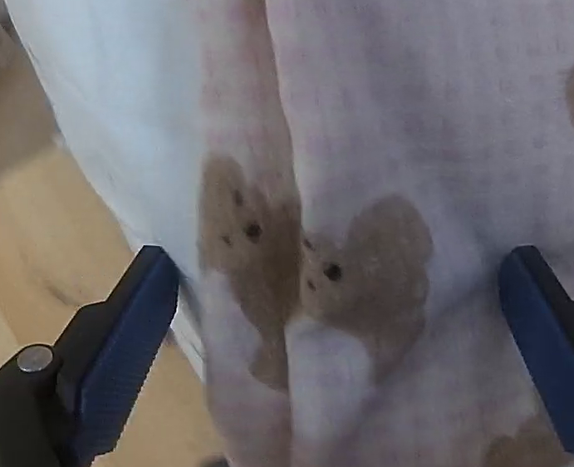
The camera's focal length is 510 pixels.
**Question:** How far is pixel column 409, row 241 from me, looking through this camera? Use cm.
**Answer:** 9 cm.

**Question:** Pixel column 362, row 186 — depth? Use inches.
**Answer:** 3 in.

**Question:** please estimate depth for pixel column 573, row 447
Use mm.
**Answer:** 70 mm.

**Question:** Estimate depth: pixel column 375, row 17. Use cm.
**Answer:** 8 cm.

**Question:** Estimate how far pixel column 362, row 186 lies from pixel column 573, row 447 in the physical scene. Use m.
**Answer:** 0.06 m.

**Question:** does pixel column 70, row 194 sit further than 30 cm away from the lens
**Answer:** Yes.

